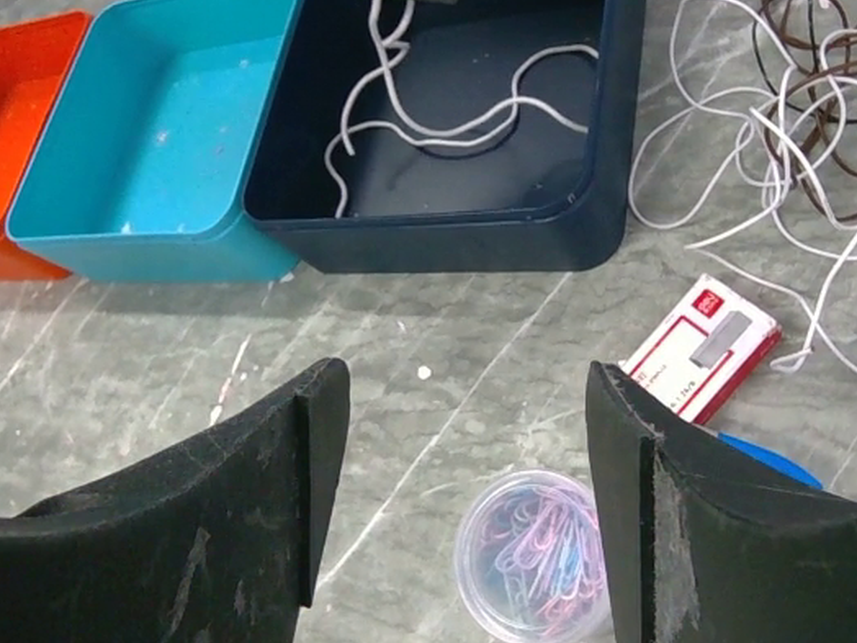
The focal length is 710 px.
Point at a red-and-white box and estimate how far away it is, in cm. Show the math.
Location: (713, 337)
Edges: (667, 317), (741, 382)
Span in pixels = √((741 − 667)² + (382 − 317)²) = 98 px
Real span ≈ 3.9 cm
Distance from the camera = focal length × real span / span in pixels = 710 × 3.9 / 98 = 28.3 cm
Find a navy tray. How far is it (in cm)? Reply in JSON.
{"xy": [507, 223], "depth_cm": 29.8}
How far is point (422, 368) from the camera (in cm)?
34.9
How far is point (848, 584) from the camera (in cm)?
4.7
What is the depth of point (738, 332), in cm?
28.2
